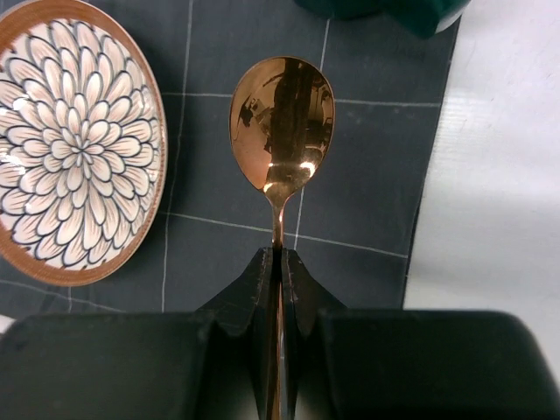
**Question:** For pixel 297,22 and pixel 147,385, which is farther from the camera?
**Answer:** pixel 297,22

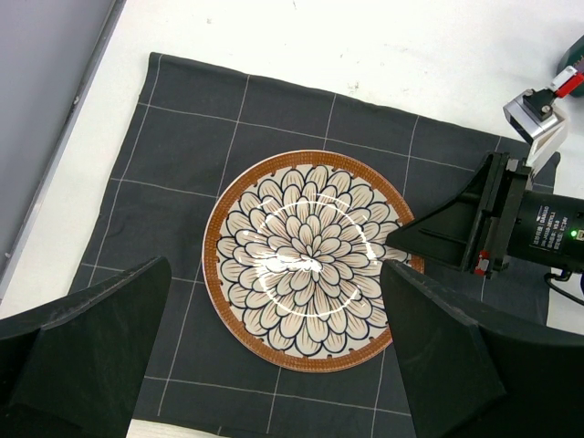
**Question:** For pixel 149,54 and pixel 465,410, which is farther from the camera?
**Answer:** pixel 149,54

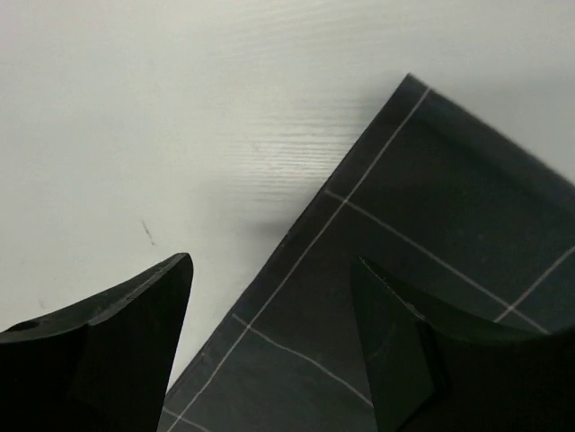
**Question:** For pixel 92,252 and pixel 345,176, which is farther from the camera?
**Answer:** pixel 92,252

